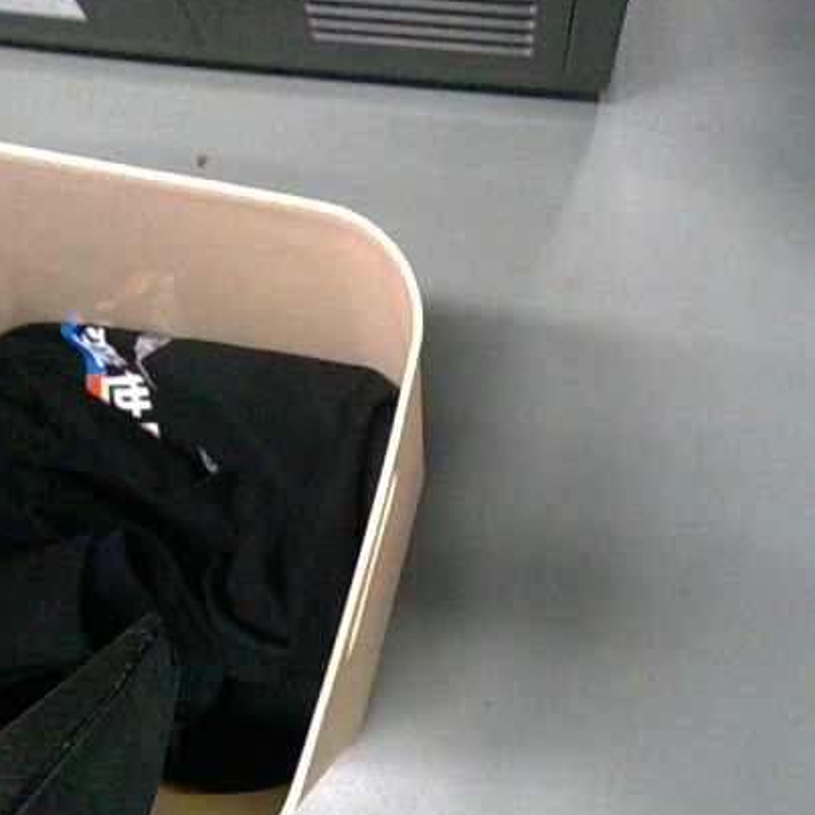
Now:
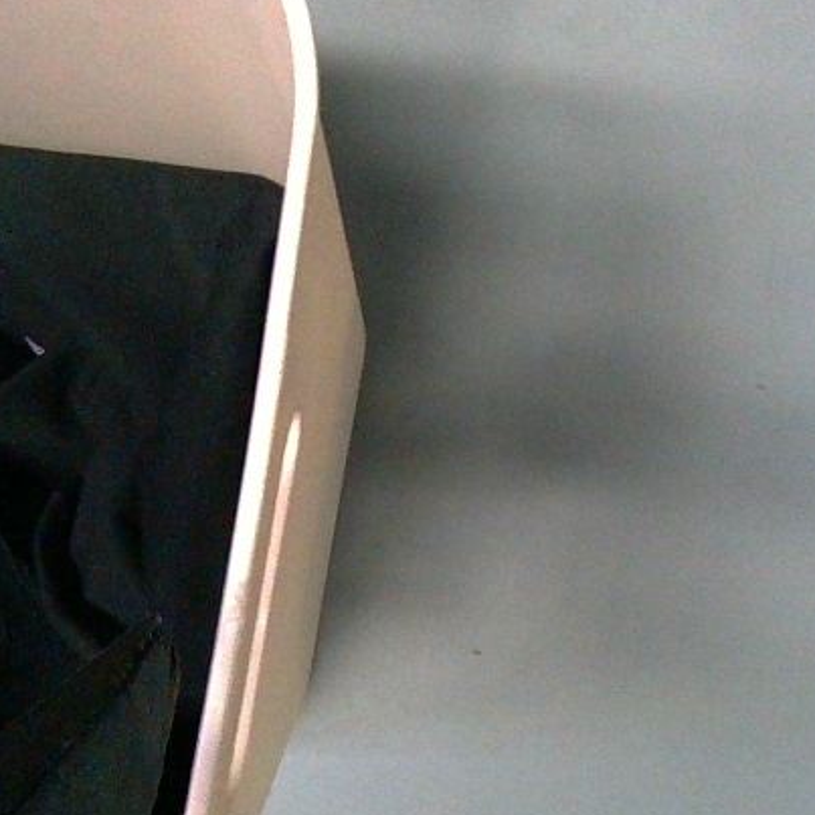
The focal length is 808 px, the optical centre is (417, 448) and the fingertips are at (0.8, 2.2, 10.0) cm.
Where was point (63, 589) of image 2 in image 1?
[223, 609]
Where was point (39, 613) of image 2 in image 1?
[208, 622]
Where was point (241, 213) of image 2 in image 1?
[358, 389]
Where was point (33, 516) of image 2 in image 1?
[203, 566]
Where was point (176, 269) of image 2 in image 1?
[316, 420]
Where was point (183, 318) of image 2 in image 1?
[316, 449]
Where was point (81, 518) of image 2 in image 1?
[236, 568]
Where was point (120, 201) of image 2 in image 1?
[287, 378]
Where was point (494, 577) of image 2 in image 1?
[501, 653]
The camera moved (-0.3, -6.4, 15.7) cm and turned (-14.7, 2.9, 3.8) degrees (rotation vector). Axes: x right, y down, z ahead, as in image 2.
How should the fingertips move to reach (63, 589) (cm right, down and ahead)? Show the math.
Same point in image 1: (223, 609)
Lens distortion: small
Without the rotation = (223, 609) rotated by (14.7, -2.9, -3.8) degrees = (188, 414)
Disparity in y = 414 - 589 = -175 px
Pixels from centre = 414 - 448 = -34 px
Depth = (focal length × move down - pixels from centre × move ahead) / disparity = (808 × (-6.4) - (-34) × 15.7) / (-175) = (-5171.2 - (-533.8)) / (-175) = -4637.4 / (-175) = 26.5 cm
Right of the camera = (x - centre x) × depth / focal length = (63 - 417) × 26.5 / 808 = -11.6 cm
Down from the camera = (y - centre y) × depth / focal length = (589 - 448) × 26.5 / 808 = 4.6 cm
From the fingertips = (right, down, depth) - fingertips = (-11.6, 4.6, 26.5) - (0.8, 2.2, 10.0) = (-12.4, 2.4, 16.5) cm
Would the fingertips close on that exact spot? no
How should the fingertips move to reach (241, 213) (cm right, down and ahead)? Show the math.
Same point in image 1: (358, 389)
Lens distortion: small
Without the rotation = (358, 389) rotated by (14.7, -2.9, -3.8) degrees = (301, 177)
Disparity in x = 301 - 241 = 60 px
Pixels from centre = 301 - 417 = -116 px
Depth = (focal length × move right - pixels from centre × move ahead) / disparity = (808 × (-0.3) - (-116) × 15.7) / 60 = (-242.4 - (-1821.2)) / 60 = 1578.8 / 60 = 26.3 cm
Right of the camera = (x - centre x) × depth / focal length = (241 - 417) × 26.3 / 808 = -5.7 cm
Down from the camera = (y - centre y) × depth / focal length = (213 - 448) × 26.3 / 808 = -7.6 cm
From the fingertips = (right, down, depth) - fingertips = (-5.7, -7.6, 26.3) - (0.8, 2.2, 10.0) = (-6.5, -9.8, 16.3) cm
Would the fingertips close on that exact spot? no
